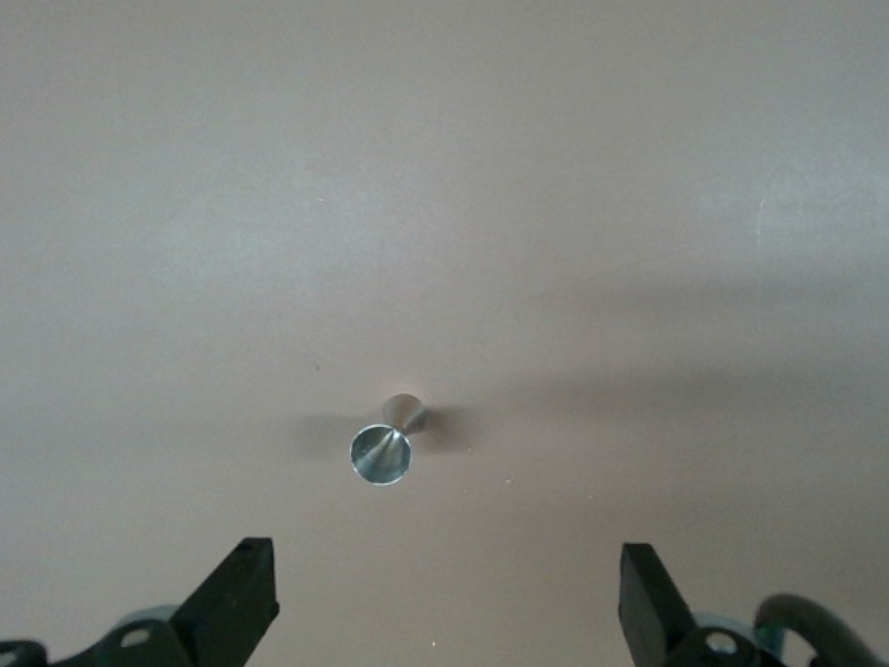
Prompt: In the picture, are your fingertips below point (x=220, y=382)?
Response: Yes.

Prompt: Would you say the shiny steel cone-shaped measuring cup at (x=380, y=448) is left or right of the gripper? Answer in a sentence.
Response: Relative to my fingers, the shiny steel cone-shaped measuring cup at (x=380, y=448) is on my left.

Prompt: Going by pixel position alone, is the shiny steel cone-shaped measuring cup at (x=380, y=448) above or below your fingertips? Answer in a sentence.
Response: In the frame, the shiny steel cone-shaped measuring cup at (x=380, y=448) is above the fingertips.

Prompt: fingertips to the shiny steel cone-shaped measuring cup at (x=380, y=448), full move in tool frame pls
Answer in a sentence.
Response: The TCP reaches the shiny steel cone-shaped measuring cup at (x=380, y=448) after a tool-frame translation of 7.6 cm to the left, 4.7 cm down and 31.7 cm forward.

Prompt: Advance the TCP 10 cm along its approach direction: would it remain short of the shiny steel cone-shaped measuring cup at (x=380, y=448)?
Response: Yes

